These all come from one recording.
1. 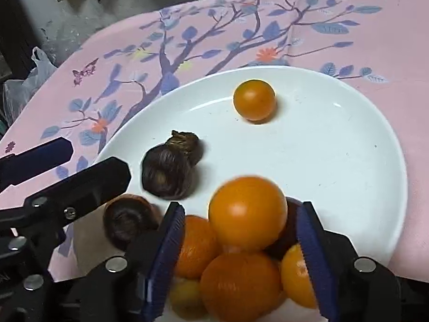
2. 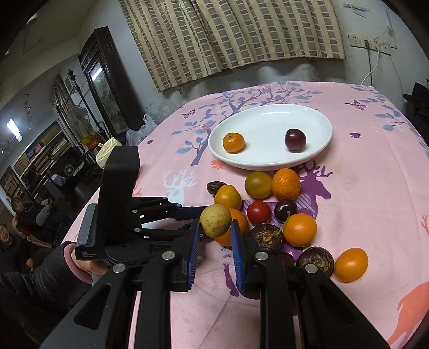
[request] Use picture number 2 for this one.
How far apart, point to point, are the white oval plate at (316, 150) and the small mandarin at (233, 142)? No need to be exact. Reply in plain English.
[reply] Around 153 mm, point to point.
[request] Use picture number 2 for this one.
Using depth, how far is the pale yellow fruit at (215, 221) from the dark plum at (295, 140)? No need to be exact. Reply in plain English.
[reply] Best guess: 207 mm.
